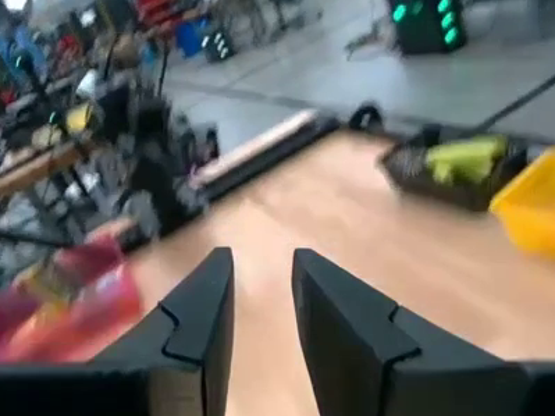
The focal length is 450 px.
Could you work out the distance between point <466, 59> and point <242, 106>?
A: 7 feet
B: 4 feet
A
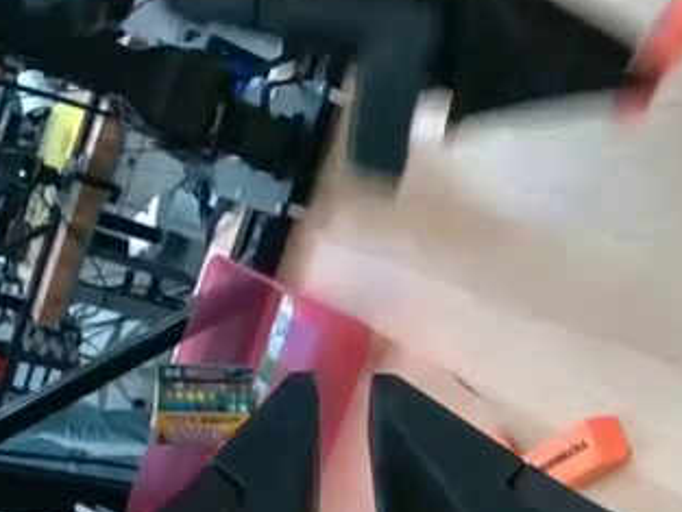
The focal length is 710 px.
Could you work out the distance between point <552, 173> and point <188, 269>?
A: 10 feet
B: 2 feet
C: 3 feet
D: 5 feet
A
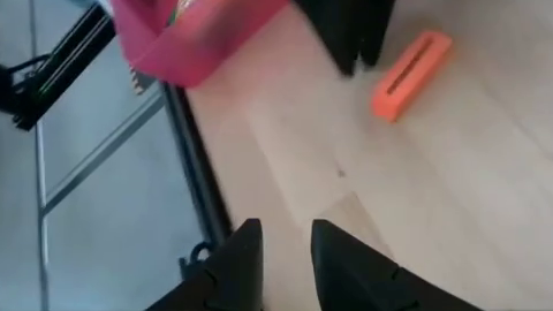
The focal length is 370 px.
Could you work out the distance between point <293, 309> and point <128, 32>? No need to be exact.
1 foot
